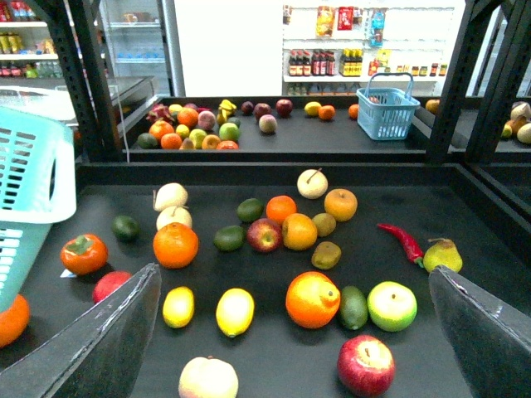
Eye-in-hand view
deeper of the pear at x=441, y=254 and the green apple at x=392, y=306:
the pear
closest to lens, the red apple at x=365, y=365 or the black shelf deck at x=465, y=208:
the red apple
the red chilli at x=404, y=240 distance to camera:
30.5 inches
the green apple at x=392, y=306 width across:
3.3 inches
the red apple at x=365, y=365 / the red chilli at x=404, y=240 distance:
15.2 inches
